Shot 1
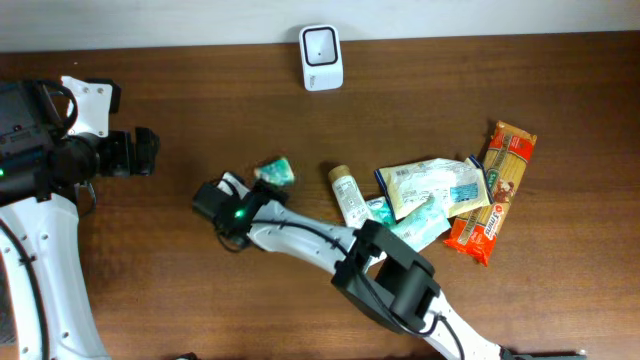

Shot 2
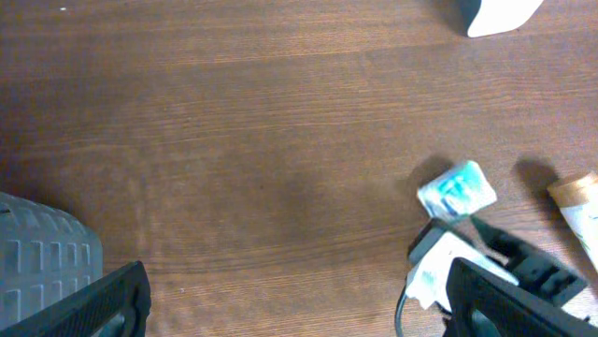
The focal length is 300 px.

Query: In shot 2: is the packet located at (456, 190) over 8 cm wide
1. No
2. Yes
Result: 1
